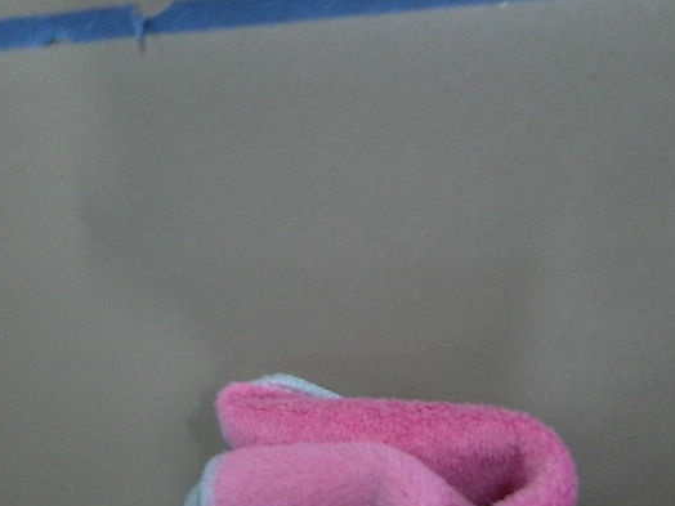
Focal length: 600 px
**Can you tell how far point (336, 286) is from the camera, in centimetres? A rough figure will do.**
19 cm

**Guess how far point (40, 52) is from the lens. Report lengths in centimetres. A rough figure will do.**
19 cm

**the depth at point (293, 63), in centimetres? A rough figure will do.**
18 cm

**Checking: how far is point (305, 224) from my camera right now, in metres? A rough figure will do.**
0.19 m

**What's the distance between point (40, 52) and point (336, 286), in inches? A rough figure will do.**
5 in

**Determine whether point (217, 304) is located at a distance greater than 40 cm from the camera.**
no

